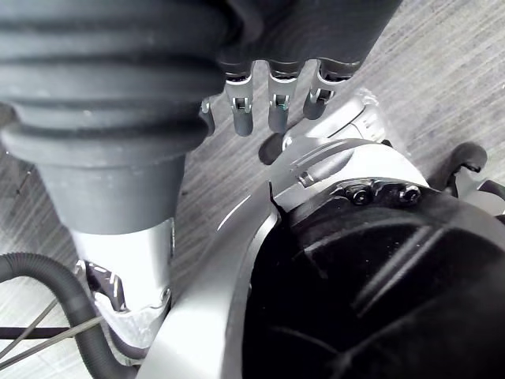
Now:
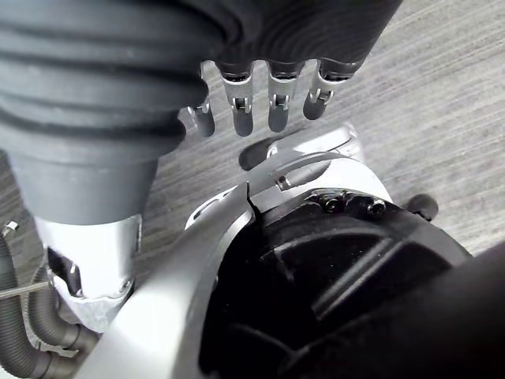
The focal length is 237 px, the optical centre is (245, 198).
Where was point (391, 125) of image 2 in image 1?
[413, 78]
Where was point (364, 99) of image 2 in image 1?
[374, 59]
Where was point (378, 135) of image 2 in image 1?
[399, 92]
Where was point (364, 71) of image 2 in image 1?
hidden
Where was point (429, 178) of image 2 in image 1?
[469, 123]
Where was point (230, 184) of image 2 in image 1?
[255, 182]
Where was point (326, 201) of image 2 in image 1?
moved
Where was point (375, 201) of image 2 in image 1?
moved
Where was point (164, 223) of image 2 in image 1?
[205, 231]
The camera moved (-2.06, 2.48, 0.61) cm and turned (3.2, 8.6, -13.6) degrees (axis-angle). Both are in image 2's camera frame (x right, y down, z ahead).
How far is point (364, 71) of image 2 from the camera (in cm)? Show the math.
Match in image 1: hidden, so can't triangulate
Depth: about 52.3 cm
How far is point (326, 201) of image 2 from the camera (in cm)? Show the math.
Match in image 1: it moved, so can't triangulate
Depth: about 9.7 cm
